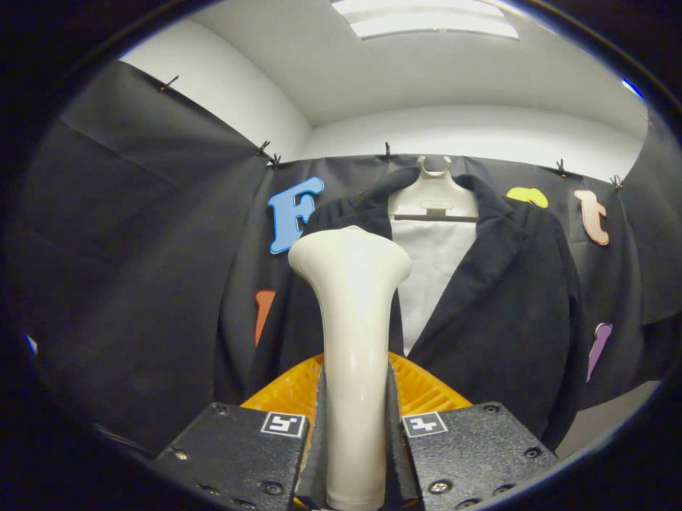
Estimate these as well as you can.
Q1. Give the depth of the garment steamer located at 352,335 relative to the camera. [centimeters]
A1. approx. 11.5cm

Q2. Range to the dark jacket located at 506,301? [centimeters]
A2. approx. 19.8cm

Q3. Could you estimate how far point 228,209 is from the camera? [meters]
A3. approx. 0.832m

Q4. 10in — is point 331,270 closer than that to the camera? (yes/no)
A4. yes

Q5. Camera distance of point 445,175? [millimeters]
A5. approx. 328mm

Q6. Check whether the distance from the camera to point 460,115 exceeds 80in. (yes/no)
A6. no

